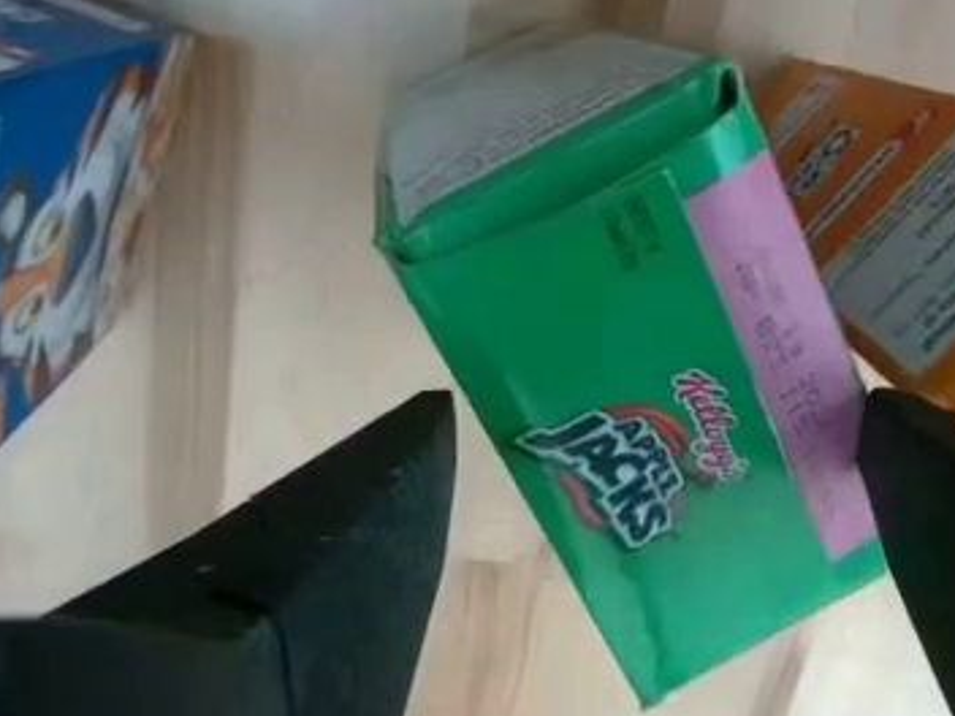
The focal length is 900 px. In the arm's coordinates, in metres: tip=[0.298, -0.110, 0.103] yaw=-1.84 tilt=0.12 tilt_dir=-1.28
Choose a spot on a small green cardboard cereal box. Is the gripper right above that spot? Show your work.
Small green cardboard cereal box: pixel (644, 359)
Going straight down, the gripper lands at: (683, 442)
Offset right in the picture ≈ -0.006 m
Offset up in the picture ≈ 0.014 m
Picture right, in the arm's axes = (cos(yaw), sin(yaw)) = (cos(-1.84), sin(-1.84)) = (-0.266, -0.964)
Picture up, in the arm's axes = (-sin(yaw), cos(yaw)) = (0.964, -0.266)
Move = offset right * picture right + offset up * picture up = -0.006 * (-0.266, -0.964) + 0.014 * (0.964, -0.266) = (0.015, 0.002) m
New position = tip + move = (0.298, -0.110) + (0.015, 0.002) = (0.313, -0.108) m
Length of the move = sqrt(0.015^2 + 0.002^2) = 0.015 m
Lined up (within 0.02 m)? 0.015 < 0.02, so yes
